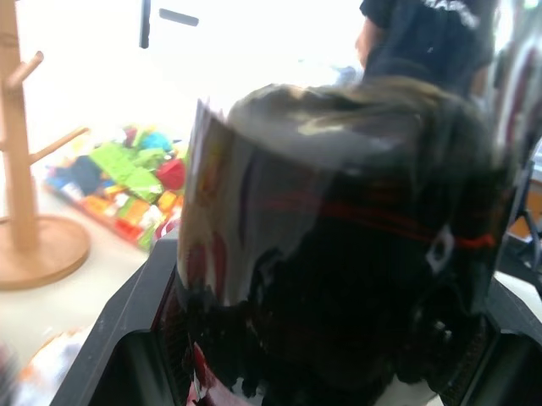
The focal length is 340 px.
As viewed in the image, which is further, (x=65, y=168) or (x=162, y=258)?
(x=65, y=168)

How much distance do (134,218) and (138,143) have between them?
4.58 inches

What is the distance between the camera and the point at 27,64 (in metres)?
0.285

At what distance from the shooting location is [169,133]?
1.632ft

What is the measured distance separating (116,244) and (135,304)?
407 millimetres

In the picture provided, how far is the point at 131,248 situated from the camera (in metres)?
0.431

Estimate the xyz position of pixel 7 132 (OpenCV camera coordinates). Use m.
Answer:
(-0.242, -0.067, 0.303)

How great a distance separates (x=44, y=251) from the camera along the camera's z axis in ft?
1.237

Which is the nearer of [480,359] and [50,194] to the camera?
[480,359]

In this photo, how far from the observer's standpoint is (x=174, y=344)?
0.202 feet

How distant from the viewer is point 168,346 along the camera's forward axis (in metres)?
0.061

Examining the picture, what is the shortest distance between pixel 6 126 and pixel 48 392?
0.805ft

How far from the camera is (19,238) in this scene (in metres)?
0.365

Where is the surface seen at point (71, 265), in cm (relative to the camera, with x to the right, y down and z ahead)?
(-22.3, 6.8, 36.9)

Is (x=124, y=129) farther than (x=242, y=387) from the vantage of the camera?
Yes

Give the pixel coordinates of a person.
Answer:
[423,34]

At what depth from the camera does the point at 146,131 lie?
19.30 inches

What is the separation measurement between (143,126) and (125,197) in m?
0.132
